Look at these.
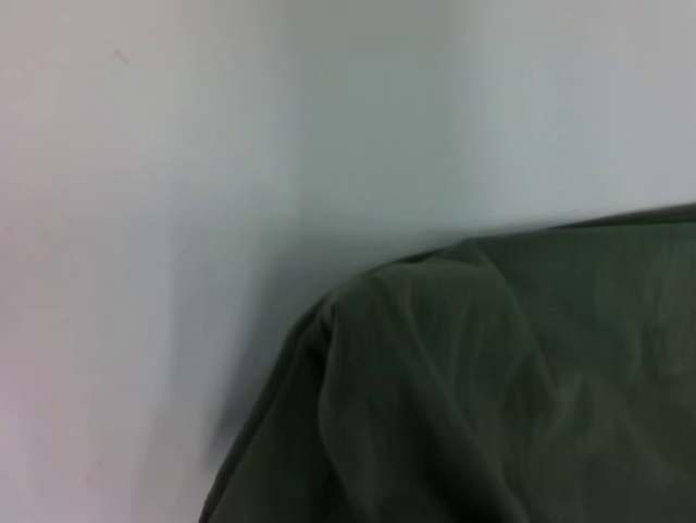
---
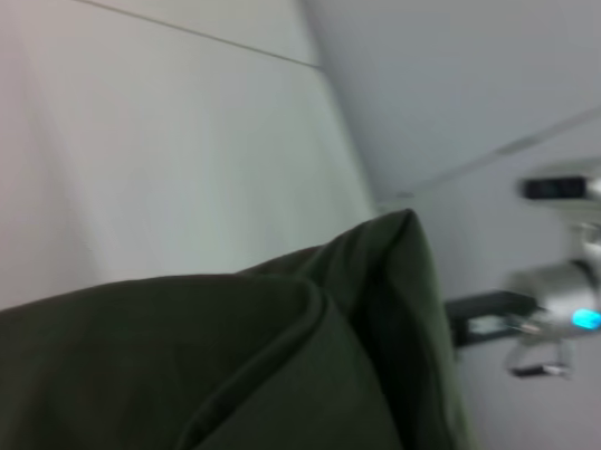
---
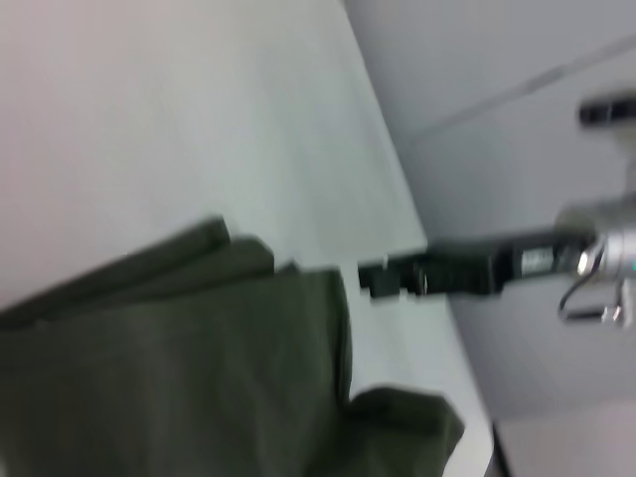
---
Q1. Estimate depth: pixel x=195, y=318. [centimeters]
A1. ~36.0cm

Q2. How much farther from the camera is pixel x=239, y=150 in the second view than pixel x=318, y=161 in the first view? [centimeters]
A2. 42.7cm

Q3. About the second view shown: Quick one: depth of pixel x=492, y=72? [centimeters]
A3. ~79.7cm

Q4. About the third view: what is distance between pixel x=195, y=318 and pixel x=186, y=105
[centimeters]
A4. ~16.1cm

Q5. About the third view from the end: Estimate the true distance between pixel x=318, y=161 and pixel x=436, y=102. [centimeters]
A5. ~6.2cm

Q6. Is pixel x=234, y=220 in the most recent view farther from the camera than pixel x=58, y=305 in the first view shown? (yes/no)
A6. yes

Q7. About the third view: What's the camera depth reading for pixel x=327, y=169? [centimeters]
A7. ~60.4cm

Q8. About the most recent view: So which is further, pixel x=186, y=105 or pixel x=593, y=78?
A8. pixel x=593, y=78

